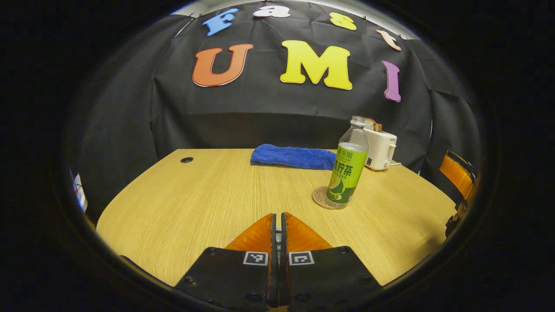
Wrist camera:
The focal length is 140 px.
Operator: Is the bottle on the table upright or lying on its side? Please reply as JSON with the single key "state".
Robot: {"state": "upright"}
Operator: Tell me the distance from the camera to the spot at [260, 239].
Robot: ~9.2 cm
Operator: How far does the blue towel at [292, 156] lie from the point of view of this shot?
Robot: ~48.6 cm
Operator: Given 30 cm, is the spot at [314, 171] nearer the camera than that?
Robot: No
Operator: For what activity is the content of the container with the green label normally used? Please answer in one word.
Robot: Drinking
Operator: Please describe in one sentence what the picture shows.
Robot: A gripper with orange fingers faces a light wooden table holding a blue cloth, a green-labelled bottle on a round coaster and a white object, in front of a black backdrop with colourful letters.
